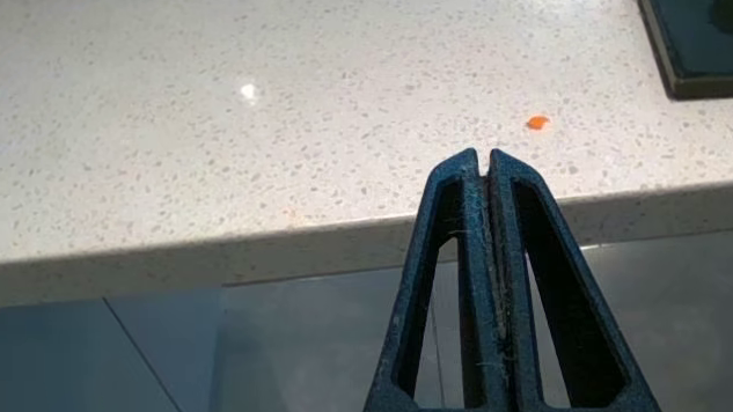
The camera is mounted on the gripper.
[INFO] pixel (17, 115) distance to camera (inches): 18.6
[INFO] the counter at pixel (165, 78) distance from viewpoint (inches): 18.9
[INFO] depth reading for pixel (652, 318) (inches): 49.8
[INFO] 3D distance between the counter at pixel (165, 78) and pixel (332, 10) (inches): 4.7
